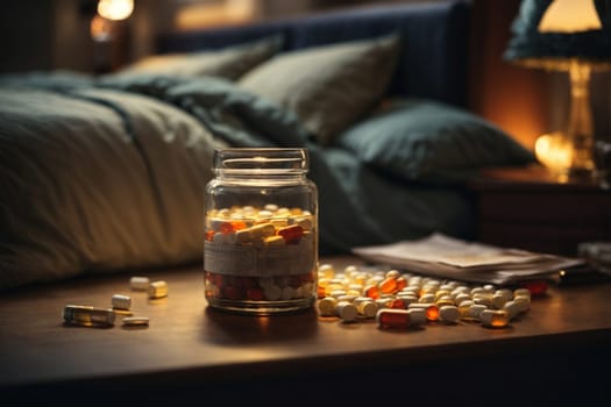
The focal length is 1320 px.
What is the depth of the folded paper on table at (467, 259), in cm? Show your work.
Opposite edges: (353, 250), (582, 262)
True size ≈ 13.7 cm
Size in pixels = √((582 - 353)² + (262 - 250)²) = 229 px
Depth = focal length · true size / size in pixels = 1320 · 13.7 / 229 = 79.0 cm
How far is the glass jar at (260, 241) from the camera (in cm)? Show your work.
Opposite edges: (260, 148), (260, 313)
True size ≈ 8.6 cm
Size in pixels = 313 - 148 = 165 px
Depth = focal length · true size / size in pixels = 1320 · 8.6 / 165 = 68.8 cm
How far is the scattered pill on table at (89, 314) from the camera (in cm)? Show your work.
Opposite edges: (63, 314), (115, 318)
True size ≈ 2.6 cm
Size in pixels = √((115 - 63)² + (318 - 314)²) = 52 px
Depth = focal length · true size / size in pixels = 1320 · 2.6 / 52 = 66.0 cm
